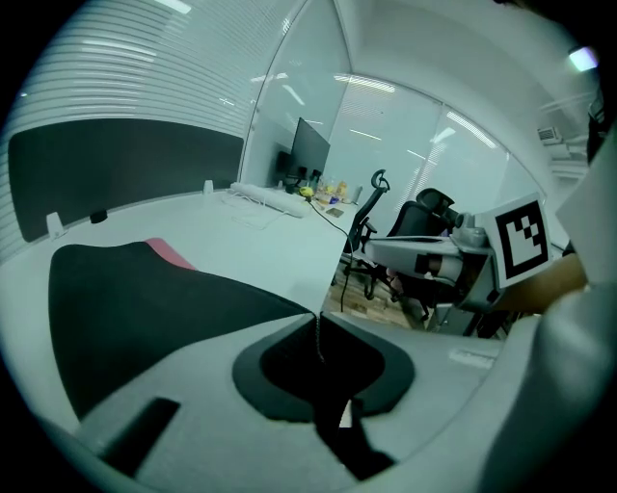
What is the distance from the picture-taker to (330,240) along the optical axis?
0.45 metres

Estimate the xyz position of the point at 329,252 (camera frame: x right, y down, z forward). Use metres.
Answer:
(0.045, 0.022, 0.377)

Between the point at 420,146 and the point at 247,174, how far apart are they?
1967 millimetres

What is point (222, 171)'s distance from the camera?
50.9 cm

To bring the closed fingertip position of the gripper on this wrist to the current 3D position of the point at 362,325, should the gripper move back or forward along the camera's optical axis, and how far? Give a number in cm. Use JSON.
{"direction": "back", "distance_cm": 2.7}

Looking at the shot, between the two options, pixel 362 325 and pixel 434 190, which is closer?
pixel 362 325

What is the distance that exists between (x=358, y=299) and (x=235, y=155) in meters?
1.47

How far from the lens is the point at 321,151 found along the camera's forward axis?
3.420 ft

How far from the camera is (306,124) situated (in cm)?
69.8

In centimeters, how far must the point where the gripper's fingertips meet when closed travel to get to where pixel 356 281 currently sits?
160.0

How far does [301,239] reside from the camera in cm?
39.6

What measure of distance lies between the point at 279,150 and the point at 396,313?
1795mm

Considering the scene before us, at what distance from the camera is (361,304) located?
4.254 feet

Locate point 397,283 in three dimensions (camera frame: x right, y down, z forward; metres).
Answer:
(0.107, 0.049, 0.163)

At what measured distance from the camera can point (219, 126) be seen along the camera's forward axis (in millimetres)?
415

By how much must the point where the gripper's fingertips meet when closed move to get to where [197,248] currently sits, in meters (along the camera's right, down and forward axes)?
(-0.225, -0.045, 0.124)

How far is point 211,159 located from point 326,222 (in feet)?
1.70

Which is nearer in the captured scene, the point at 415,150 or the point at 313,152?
the point at 313,152

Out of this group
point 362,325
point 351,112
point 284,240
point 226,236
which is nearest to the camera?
point 362,325

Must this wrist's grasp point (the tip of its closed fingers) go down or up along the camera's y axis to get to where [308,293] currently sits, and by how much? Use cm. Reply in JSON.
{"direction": "down", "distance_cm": 2.8}

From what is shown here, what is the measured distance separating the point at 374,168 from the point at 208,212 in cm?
179.0

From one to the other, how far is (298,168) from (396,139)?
1436 millimetres

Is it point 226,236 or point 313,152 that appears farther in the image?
point 313,152

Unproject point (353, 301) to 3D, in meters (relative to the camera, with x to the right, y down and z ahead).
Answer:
(0.395, 0.551, 1.303)

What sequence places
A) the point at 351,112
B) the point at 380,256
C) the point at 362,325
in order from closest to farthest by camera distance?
the point at 362,325 → the point at 380,256 → the point at 351,112

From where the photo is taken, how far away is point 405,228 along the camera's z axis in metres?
0.98

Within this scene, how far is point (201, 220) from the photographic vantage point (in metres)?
0.32
